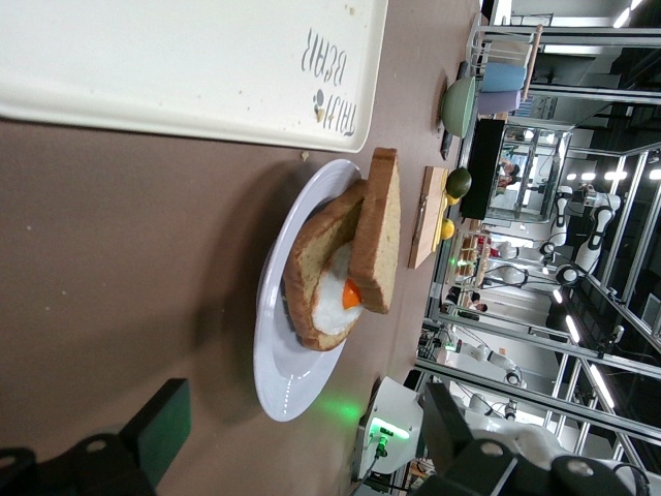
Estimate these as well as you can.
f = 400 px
The lateral offset of the egg slice from the gripper fingertips is 14mm to the right.
In the gripper's forward direction, the gap from the tips to the egg slice measures 183mm.
Ignoring sideways offset, the plate located at x=292, y=372 is ahead of the fingertips along the gripper's pointing direction by 173mm.
The off-center distance of the plate located at x=292, y=372 from the gripper centerline is 25mm to the left.
